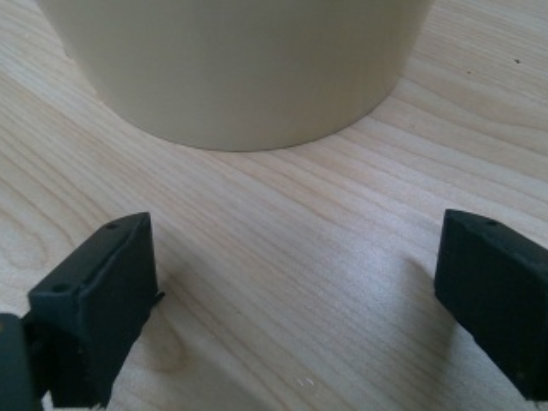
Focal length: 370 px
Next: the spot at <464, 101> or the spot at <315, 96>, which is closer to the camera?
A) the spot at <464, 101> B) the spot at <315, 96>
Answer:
B)
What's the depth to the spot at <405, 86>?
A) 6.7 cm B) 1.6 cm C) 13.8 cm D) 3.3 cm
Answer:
C)
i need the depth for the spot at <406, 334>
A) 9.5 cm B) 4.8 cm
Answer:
A)
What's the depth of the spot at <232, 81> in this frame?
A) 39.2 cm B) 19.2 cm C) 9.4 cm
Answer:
C)
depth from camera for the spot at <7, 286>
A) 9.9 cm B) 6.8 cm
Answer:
A)
